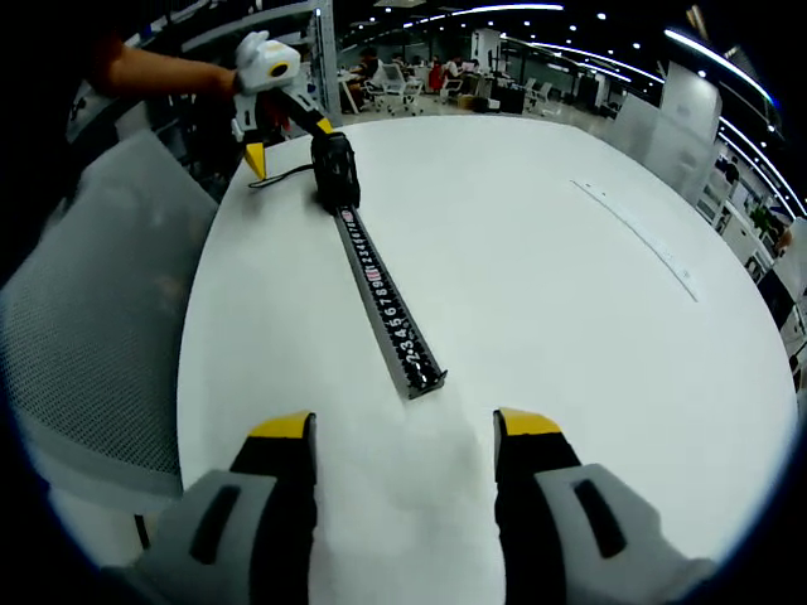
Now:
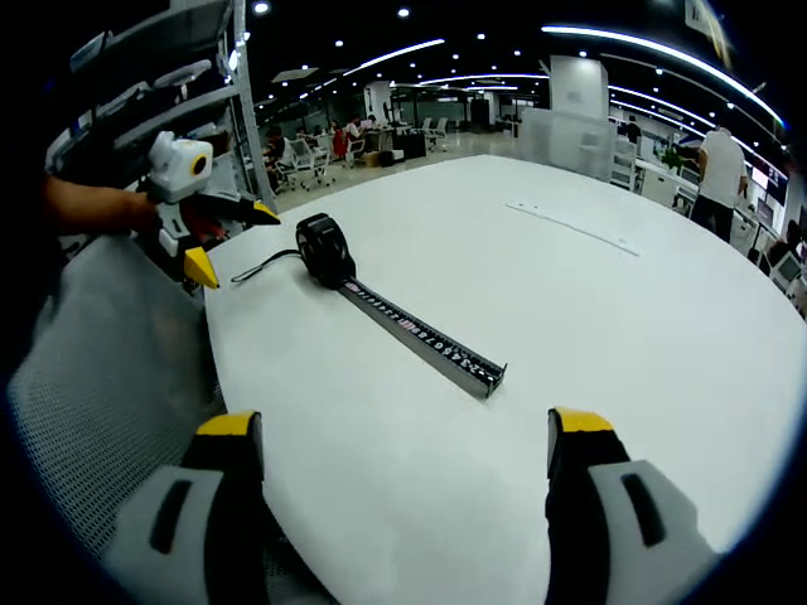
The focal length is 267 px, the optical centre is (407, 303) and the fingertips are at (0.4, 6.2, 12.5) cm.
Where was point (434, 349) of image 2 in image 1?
[381, 315]
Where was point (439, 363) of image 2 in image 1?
[381, 334]
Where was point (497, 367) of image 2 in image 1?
[437, 369]
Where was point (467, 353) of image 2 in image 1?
[415, 334]
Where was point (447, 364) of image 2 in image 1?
[386, 339]
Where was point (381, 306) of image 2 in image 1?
[361, 245]
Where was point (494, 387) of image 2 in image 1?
[424, 391]
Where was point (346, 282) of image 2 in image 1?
[343, 210]
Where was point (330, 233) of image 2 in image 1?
[337, 155]
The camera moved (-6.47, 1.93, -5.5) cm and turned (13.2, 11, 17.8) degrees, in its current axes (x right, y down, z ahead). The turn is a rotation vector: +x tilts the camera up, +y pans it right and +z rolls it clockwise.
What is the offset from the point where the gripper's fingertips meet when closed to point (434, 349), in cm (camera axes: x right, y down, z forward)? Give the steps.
Match in image 1: (381, 315)
Lens distortion: small
Without the rotation = (381, 315) rotated by (-13.2, -11, -17.8) degrees = (341, 396)
Disparity in x = 341 − 434 = -93 px
Pixels from centre = 341 − 407 = -66 px
Depth = (focal length × move right − pixels from centre × move ahead) / disparity = (267 × (-6.47) − (-66) × (-5.5)) / (-93) = (-1727.49 − 363) / (-93) = -2090.49 / (-93) = 22.5 cm
Right of the camera = (x − centre x) × depth / focal length = (434 − 407) × 22.5 / 267 = 2.3 cm
Down from the camera = (y − centre y) × depth / focal length = (349 − 303) × 22.5 / 267 = 3.9 cm
From the fingertips = (right, down, depth) − fingertips = (2.3, 3.9, 22.5) − (0.4, 6.2, 12.5) = (1.9, -2.3, 10.0) cm
Between the fingers? no
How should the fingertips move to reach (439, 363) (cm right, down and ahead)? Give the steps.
Match in image 1: (381, 334)
Lens distortion: small
Without the rotation = (381, 334) rotated by (-13.2, -11, -17.8) degrees = (347, 416)
Disparity in x = 347 − 439 = -92 px
Pixels from centre = 347 − 407 = -60 px
Depth = (focal length × move right − pixels from centre × move ahead) / disparity = (267 × (-6.47) − (-60) × (-5.5)) / (-92) = (-1727.49 − 330) / (-92) = -2057.49 / (-92) = 22.4 cm
Right of the camera ≈ 2.8 cm
Down from the camera ≈ 5.2 cm
From the fingertips = (right, down, depth) − fingertips = (2.8, 5.2, 22.4) − (0.4, 6.2, 12.5) = (2.4, -1.0, 9.9) cm
Between the fingers? no
